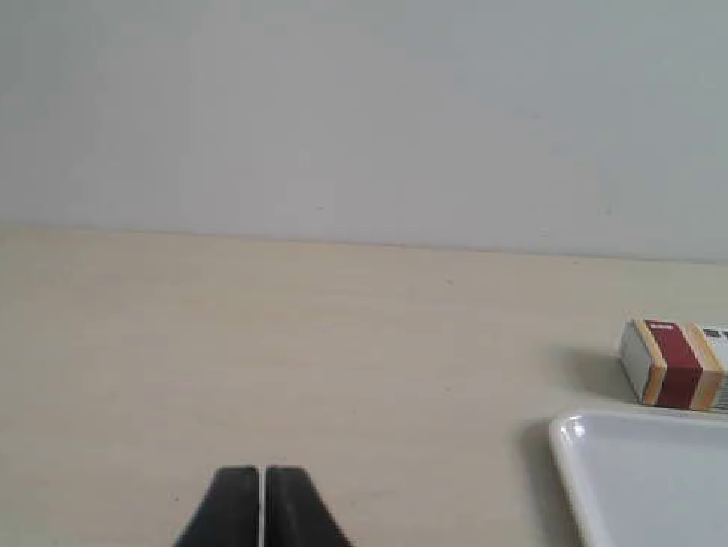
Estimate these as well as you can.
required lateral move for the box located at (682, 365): Right
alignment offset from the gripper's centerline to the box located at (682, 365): Right 25.5 centimetres, down 11.0 centimetres
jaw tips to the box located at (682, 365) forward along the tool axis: 31.3 centimetres
